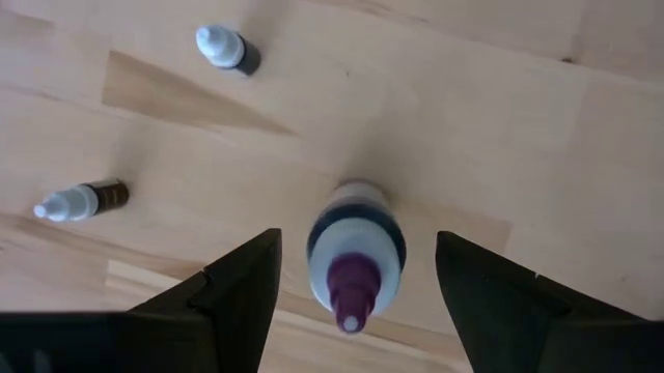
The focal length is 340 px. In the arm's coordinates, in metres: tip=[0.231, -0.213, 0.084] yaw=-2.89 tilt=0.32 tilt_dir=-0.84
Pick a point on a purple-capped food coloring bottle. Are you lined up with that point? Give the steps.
Purple-capped food coloring bottle: at (355, 260)
Going straight down, the gripper lands at: (365, 248)
Error right in the image ≈ -0.001 m
Error up in the image ≈ -0.001 m
Image right, in the arm's axes = (cos(yaw), sin(yaw)) = (cos(-2.89), sin(-2.89)) = (-0.969, -0.249)
Image up, in the arm's axes = (-sin(yaw), cos(yaw)) = (0.249, -0.969)
Move = error right × image right + error up × image up = -0.001 × (-0.969, -0.249) + (-0.001) × (0.249, -0.969) = (0.001, 0.001) m
Goal = tip + move = (0.231, -0.213) + (0.001, 0.001) = (0.232, -0.212) m
Distance to move = √(0.001² + 0.001²) = 0.001 m
Lined up (within 0.02 m)? 0.001 < 0.02, so yes
